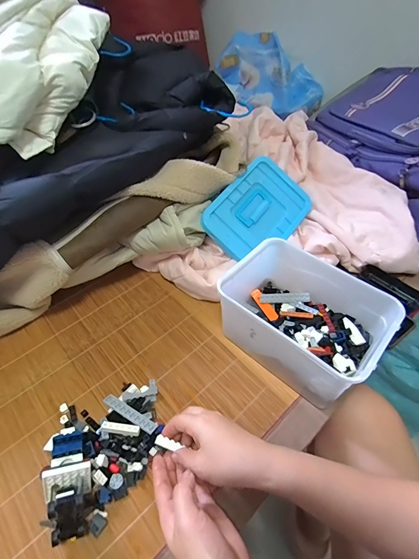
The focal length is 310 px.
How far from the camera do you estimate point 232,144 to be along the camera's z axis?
0.613 m

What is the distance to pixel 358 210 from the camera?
597 mm

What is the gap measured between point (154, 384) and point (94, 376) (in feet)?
0.305

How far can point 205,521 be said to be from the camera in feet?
0.917

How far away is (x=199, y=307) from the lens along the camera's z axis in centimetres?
54.3

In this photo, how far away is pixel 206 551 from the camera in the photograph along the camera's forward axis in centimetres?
26.2

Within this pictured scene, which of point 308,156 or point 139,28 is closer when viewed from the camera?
point 308,156

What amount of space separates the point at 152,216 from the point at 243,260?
0.167 m

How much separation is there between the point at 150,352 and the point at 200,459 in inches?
7.61

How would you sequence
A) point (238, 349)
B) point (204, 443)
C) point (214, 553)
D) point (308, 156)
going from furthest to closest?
point (308, 156) > point (238, 349) > point (204, 443) > point (214, 553)

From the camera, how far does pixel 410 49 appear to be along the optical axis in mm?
769

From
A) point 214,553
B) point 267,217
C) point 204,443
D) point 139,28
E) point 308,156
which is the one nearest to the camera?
point 214,553

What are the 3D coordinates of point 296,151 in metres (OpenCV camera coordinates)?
(0.197, -0.290, 0.709)

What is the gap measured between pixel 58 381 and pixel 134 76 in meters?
0.582

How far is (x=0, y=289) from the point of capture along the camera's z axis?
0.478 metres

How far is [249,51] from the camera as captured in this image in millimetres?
925

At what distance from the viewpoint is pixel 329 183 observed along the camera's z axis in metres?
0.671

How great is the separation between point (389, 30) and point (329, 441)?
0.992 m

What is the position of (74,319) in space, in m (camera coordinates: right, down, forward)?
(-0.229, 0.067, 0.527)

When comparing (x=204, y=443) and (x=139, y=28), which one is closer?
(x=204, y=443)

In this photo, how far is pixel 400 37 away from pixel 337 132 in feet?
1.113

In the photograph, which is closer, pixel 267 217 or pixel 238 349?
pixel 238 349

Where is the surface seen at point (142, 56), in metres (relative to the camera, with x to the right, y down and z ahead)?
(-0.136, -0.456, 0.637)
